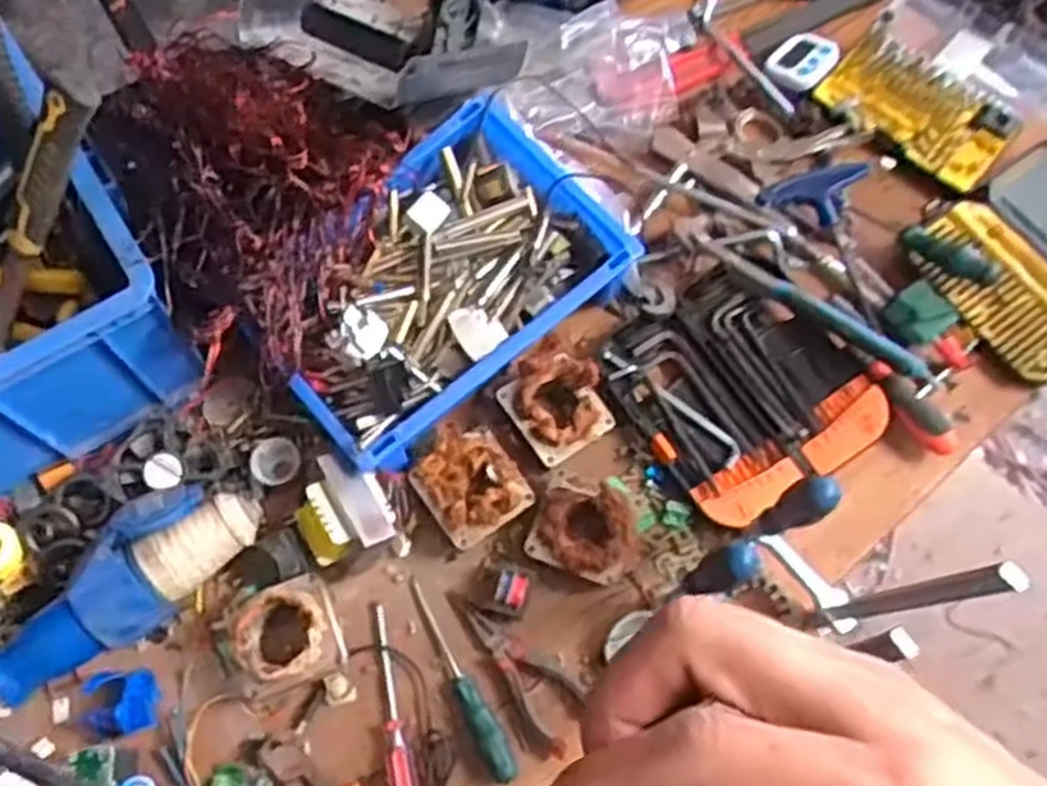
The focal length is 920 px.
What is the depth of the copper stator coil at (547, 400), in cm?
81.6
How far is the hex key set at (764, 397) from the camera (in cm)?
84.9
